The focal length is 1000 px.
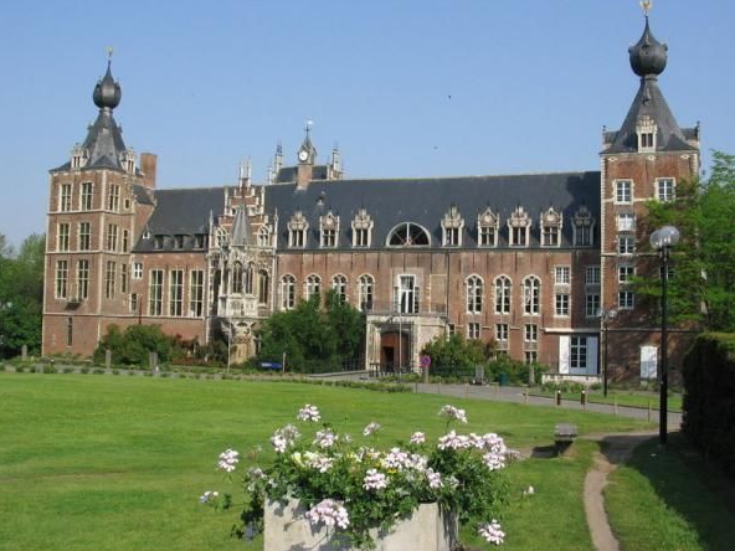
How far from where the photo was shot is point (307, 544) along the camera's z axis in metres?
8.75

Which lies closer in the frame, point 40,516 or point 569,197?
point 40,516

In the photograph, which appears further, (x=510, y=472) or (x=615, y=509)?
(x=510, y=472)

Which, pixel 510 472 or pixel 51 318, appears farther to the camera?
pixel 51 318

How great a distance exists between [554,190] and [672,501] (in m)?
49.2

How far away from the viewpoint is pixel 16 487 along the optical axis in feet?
56.1

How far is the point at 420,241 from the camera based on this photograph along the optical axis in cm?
6513

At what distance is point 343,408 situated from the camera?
33.7m

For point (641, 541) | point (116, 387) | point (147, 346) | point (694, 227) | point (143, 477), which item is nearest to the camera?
point (641, 541)

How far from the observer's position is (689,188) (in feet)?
182

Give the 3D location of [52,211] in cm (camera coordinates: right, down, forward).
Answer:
(-2312, -470, 7353)

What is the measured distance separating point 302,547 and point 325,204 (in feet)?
203

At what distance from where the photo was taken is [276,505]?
883 centimetres

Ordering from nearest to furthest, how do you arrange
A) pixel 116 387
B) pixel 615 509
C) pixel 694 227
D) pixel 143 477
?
pixel 615 509 < pixel 143 477 < pixel 116 387 < pixel 694 227

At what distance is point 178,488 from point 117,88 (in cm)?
6111

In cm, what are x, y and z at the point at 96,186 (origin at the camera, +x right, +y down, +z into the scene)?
(-1935, -633, 7141)

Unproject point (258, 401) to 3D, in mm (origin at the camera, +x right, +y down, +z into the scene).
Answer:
(-3875, 4494, 35714)

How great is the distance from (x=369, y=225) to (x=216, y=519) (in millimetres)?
52109

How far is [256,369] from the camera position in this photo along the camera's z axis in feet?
203

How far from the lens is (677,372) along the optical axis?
2180 inches

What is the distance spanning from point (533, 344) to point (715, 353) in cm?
4220

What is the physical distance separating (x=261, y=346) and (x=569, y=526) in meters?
49.9

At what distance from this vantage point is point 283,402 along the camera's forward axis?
35.7 meters
